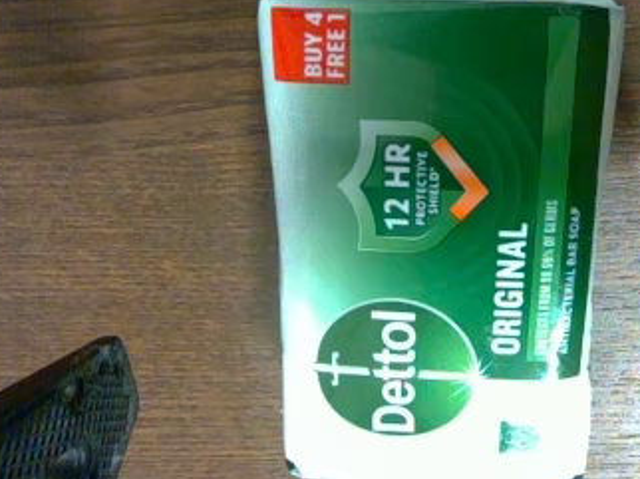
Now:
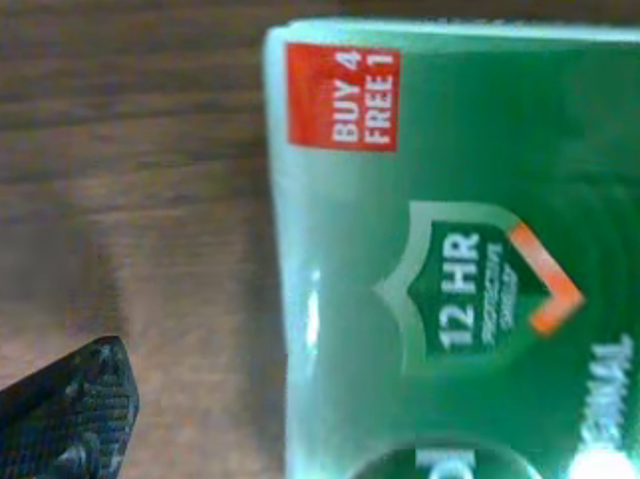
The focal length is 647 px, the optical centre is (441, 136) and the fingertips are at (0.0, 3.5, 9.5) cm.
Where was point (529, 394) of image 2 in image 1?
[453, 268]
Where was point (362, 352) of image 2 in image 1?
[331, 233]
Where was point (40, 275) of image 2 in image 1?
[105, 195]
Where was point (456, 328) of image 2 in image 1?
[396, 215]
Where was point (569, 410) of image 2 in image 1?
[484, 282]
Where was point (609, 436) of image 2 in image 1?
[515, 303]
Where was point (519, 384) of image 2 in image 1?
[445, 260]
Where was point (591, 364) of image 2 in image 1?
[499, 246]
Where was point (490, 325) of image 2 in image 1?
[421, 213]
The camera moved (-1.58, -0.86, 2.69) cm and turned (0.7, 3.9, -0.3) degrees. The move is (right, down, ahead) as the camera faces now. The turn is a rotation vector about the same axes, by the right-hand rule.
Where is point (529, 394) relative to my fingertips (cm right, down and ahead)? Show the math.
In image 1: (453, 268)
Lens distortion: small
With the camera's turn undone = (453, 268) rotated by (-0.7, -3.9, 0.3) degrees = (408, 276)
Parallax in x = 408 - 529 = -121 px
Pixels from centre = 408 - 441 = -33 px
Depth = (focal length × move right - pixels from centre × move ahead) / parallax = (647 × (-1.58) - (-33) × 2.69) / (-121) = (-1022.26 - (-88.77)) / (-121) = -933.49 / (-121) = 7.7 cm
Right of the camera = (x - centre x) × depth / focal length = (529 - 441) × 7.7 / 647 = 1.0 cm
Down from the camera = (y - centre y) × depth / focal length = (394 - 136) × 7.7 / 647 = 3.1 cm
Offset = (right, down, depth) - fingertips = (1.0, 3.1, 7.7) - (0.0, 3.5, 9.5) = (1.0, -0.4, -1.8) cm
Between the fingers? maybe
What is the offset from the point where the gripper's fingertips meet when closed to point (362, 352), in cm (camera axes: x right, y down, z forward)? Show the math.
In image 1: (331, 233)
Lens distortion: small
With the camera's turn undone = (331, 233) rotated by (-0.7, -3.9, 0.3) degrees = (284, 242)
Parallax in y = 242 - 352 = -110 px
Pixels from centre = 242 - 136 = 106 px
Depth = (focal length × move down - pixels from centre × move ahead) / parallax = (647 × (-0.86) - 106 × 2.69) / (-110) = (-556.42 - 285.14) / (-110) = -841.56 / (-110) = 7.7 cm
Right of the camera = (x - centre x) × depth / focal length = (362 - 441) × 7.7 / 647 = -0.9 cm
Down from the camera = (y - centre y) × depth / focal length = (352 - 136) × 7.7 / 647 = 2.6 cm
Offset = (right, down, depth) - fingertips = (-0.9, 2.6, 7.7) - (0.0, 3.5, 9.5) = (-0.9, -0.9, -1.8) cm
Between the fingers? maybe
